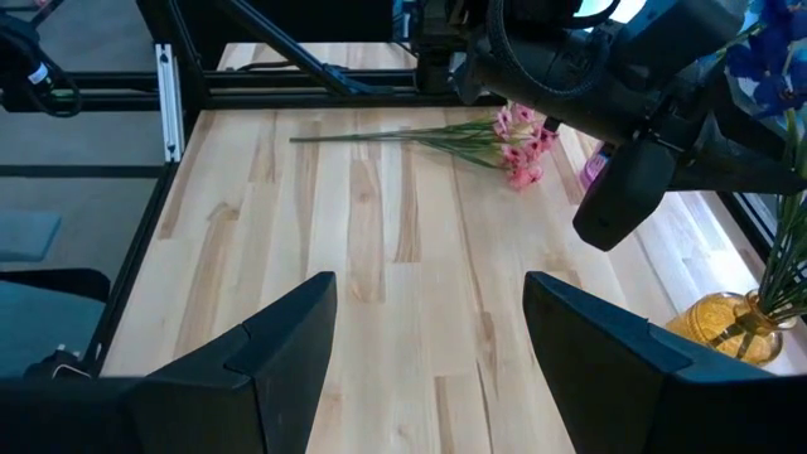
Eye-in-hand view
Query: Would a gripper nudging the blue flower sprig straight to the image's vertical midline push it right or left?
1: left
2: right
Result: 1
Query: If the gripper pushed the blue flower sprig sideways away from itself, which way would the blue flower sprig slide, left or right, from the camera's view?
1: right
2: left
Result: 1
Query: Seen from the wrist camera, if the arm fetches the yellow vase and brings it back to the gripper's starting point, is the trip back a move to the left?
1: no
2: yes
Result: 2
